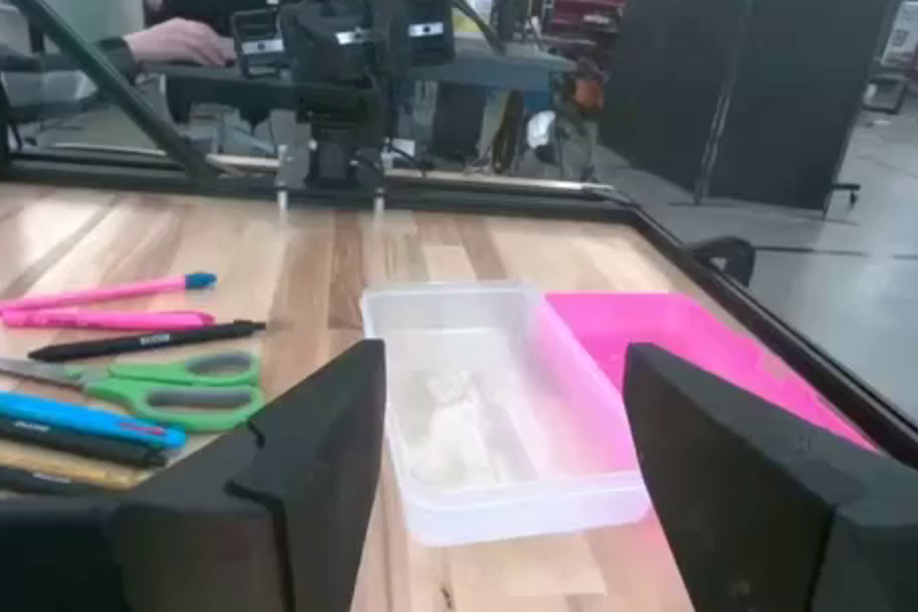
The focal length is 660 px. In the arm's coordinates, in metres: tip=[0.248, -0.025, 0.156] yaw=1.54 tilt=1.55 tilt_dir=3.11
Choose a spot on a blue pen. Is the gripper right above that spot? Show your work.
Blue pen: pixel (21, 407)
Where the gripper would land: below the picture
Offset right in the picture ≈ -0.210 m
Offset up in the picture ≈ 0.195 m
Picture right, in the arm's axes = (cos(yaw), sin(yaw)) = (cos(1.54), sin(1.54)) = (0.031, 1.000)
Picture up, in the arm's axes = (-sin(yaw), cos(yaw)) = (-1.000, 0.031)
Move = offset right * picture right + offset up * picture up = -0.210 * (0.031, 1.000) + 0.195 * (-1.000, 0.031) = (-0.202, -0.204) m
Goal = tip + move = (0.248, -0.025) + (-0.202, -0.204) = (0.046, -0.229) m
Length of the move = sqrt((-0.202)^2 + (-0.204)^2) = 0.287 m
Lined up (within 0.02 m)? 0.287 >= 0.02, so no
